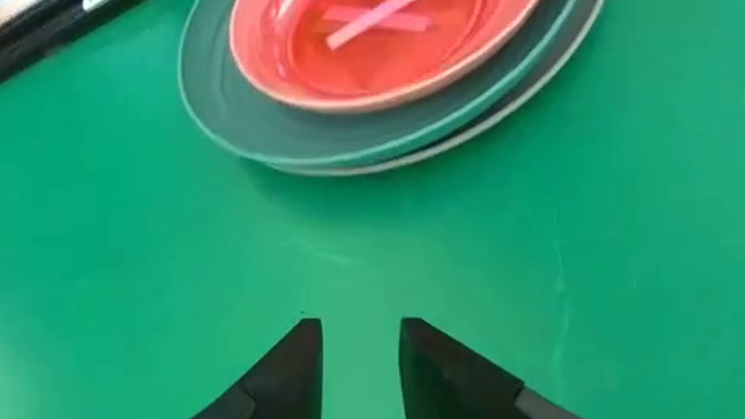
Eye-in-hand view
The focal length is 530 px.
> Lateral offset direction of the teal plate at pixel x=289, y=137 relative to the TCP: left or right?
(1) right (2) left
2
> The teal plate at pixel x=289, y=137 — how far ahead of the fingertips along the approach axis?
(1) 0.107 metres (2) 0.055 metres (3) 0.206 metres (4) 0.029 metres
3
